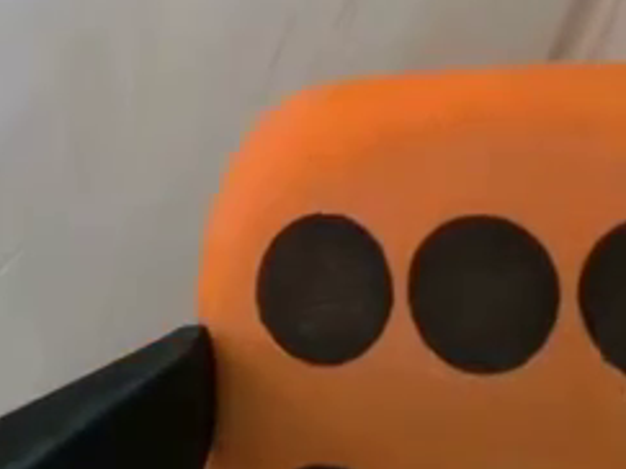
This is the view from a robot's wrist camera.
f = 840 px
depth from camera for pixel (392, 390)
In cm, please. Approximately 9.6 cm
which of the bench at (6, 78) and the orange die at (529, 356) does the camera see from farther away The bench
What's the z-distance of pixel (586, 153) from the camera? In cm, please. Approximately 8.7 cm
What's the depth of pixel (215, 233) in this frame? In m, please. Approximately 0.107 m
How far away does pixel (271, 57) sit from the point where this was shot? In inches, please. Approximately 6.8 in
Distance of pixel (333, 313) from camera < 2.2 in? No
